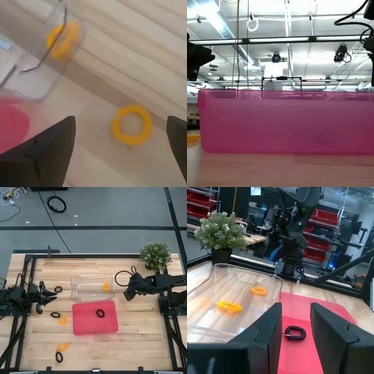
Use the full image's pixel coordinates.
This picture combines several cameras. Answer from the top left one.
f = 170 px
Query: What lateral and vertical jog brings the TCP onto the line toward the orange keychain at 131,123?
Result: 24 mm to the right, then 66 mm down
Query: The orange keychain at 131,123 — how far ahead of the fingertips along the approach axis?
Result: roughly 111 mm
